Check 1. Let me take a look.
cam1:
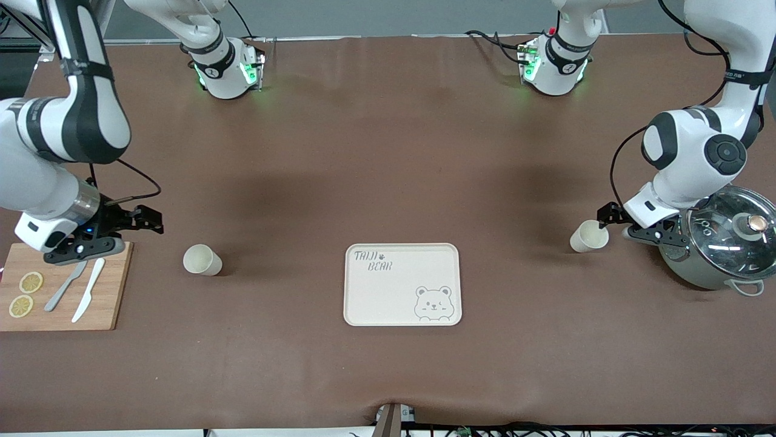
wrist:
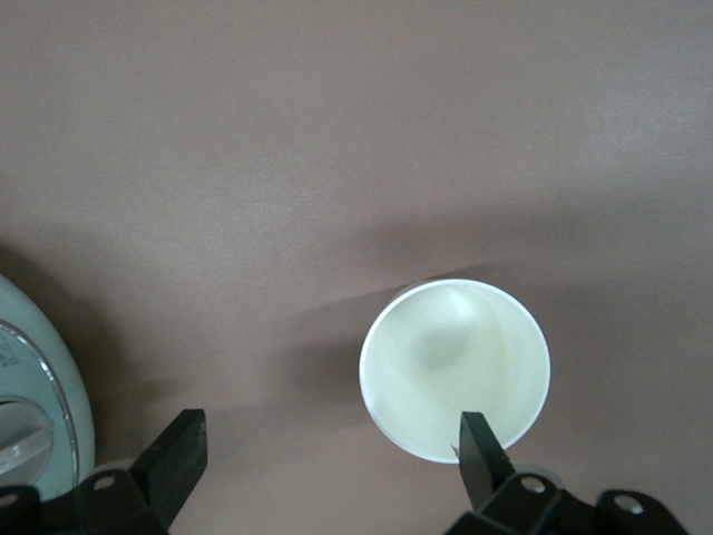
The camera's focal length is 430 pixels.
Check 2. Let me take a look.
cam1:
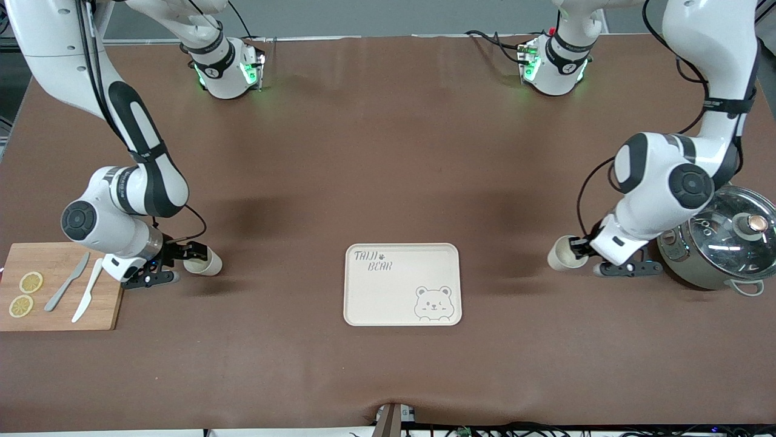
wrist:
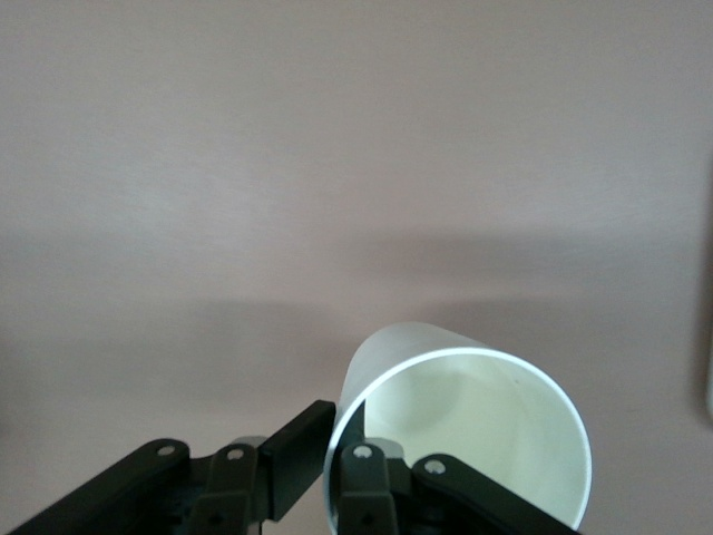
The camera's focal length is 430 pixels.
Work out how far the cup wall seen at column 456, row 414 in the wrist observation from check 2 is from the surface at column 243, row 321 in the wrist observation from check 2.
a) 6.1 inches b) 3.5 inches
a
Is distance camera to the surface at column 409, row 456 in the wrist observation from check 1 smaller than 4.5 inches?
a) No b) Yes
a
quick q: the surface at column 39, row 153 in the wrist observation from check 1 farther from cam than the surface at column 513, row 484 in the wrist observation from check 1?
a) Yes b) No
a
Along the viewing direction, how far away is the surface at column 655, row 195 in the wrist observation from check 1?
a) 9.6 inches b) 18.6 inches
a
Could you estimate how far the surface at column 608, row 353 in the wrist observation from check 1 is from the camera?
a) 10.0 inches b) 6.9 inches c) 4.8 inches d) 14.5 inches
a
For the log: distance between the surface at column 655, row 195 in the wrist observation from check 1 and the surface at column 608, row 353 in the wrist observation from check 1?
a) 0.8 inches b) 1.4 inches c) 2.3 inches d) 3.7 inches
d
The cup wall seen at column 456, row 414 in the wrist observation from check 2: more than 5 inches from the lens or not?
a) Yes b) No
a
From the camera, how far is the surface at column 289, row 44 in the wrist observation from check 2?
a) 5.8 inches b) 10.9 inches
b
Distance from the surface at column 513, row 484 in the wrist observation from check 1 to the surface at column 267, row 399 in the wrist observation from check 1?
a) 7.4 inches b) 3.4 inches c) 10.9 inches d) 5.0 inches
a
